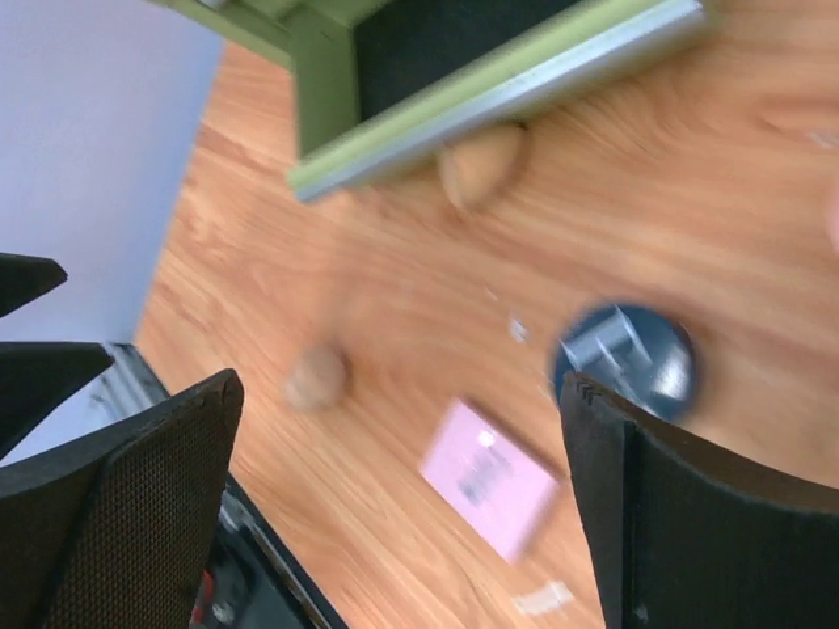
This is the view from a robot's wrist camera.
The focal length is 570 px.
Would at least one of these be false in the camera view: 'the navy round compact is right of the gripper', 'the gripper is left of the navy round compact'?
no
Nudging the navy round compact so it sits nearer the image's vertical centre line means moving it which way, left or right?
left
